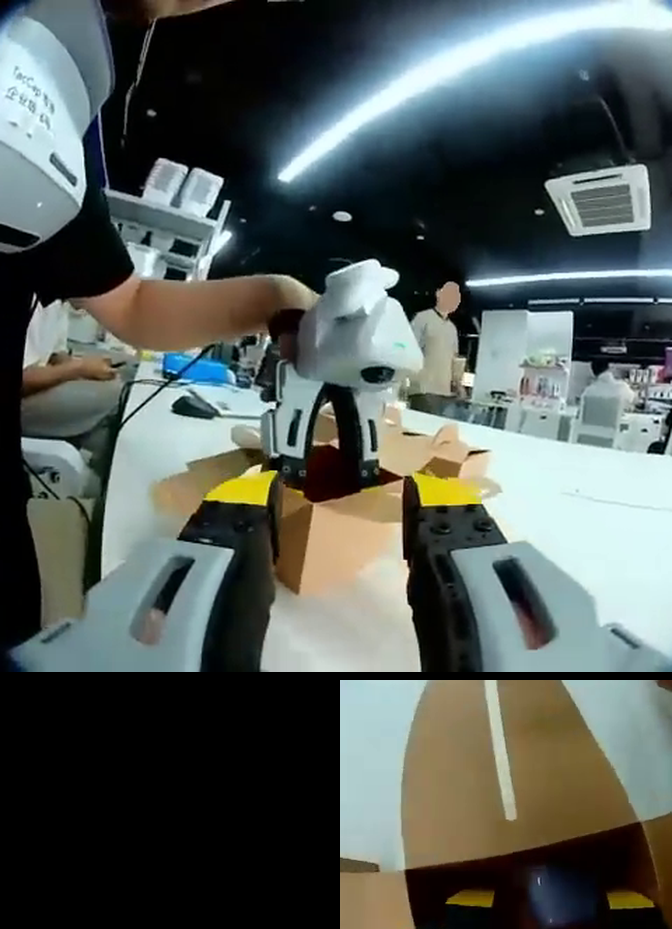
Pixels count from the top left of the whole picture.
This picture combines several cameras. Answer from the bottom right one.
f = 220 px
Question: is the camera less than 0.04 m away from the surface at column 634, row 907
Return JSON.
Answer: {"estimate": false}

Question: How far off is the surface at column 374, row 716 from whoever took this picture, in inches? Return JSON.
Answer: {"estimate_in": 8.7}

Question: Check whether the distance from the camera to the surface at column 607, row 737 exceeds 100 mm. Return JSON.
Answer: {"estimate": true}

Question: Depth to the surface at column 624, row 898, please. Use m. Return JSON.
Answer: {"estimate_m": 0.088}

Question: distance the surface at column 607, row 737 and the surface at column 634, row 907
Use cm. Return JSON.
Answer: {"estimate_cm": 15.2}

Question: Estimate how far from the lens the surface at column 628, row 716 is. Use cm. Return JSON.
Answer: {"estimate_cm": 18.2}

